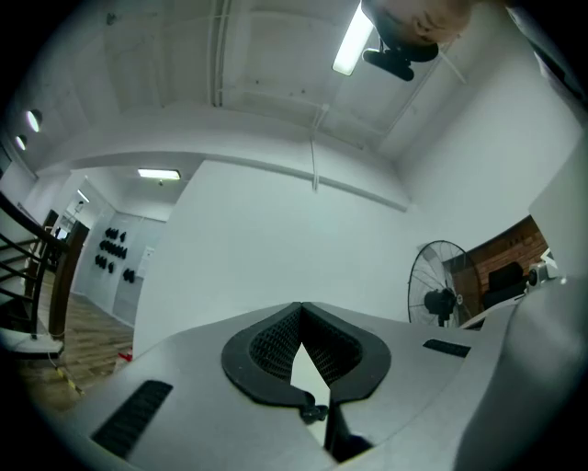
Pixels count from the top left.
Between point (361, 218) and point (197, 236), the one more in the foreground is point (197, 236).
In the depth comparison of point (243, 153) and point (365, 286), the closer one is point (365, 286).
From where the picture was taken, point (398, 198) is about 149 centimetres away.
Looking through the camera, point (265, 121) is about 148 centimetres away.
